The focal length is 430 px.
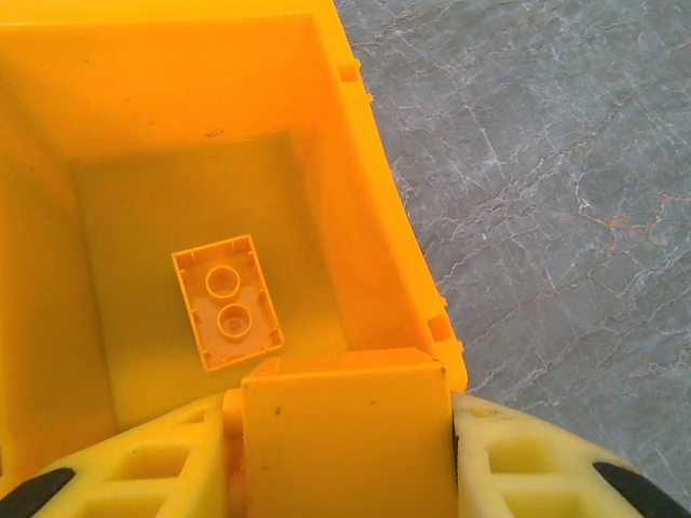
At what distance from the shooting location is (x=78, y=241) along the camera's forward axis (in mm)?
166

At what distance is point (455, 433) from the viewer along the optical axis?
0.255 ft

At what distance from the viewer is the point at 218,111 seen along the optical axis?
18.0 centimetres

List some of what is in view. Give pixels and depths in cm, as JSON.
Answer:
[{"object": "orange-yellow container", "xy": [356, 162], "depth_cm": 13.7}, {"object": "orange-yellow lego", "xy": [343, 426], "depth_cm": 7.9}]

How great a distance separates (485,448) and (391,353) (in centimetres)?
3.5

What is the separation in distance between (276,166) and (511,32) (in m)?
0.190

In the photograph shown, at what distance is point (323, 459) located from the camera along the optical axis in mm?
78

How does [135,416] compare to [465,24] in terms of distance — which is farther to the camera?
[465,24]

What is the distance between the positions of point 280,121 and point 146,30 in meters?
0.069

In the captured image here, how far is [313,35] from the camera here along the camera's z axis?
0.149 m

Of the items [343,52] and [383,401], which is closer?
[383,401]

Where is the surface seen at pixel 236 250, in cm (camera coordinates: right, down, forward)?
(-4.2, -0.4, 17.2)

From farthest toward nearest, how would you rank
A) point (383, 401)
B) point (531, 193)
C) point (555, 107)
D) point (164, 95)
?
point (555, 107) → point (531, 193) → point (164, 95) → point (383, 401)

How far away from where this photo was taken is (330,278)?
0.193 m

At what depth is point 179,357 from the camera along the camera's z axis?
0.572ft

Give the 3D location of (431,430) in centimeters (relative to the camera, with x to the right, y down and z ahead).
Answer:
(1.7, 3.2, 8.0)

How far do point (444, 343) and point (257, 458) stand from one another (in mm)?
65

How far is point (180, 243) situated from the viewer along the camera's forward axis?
0.185 metres
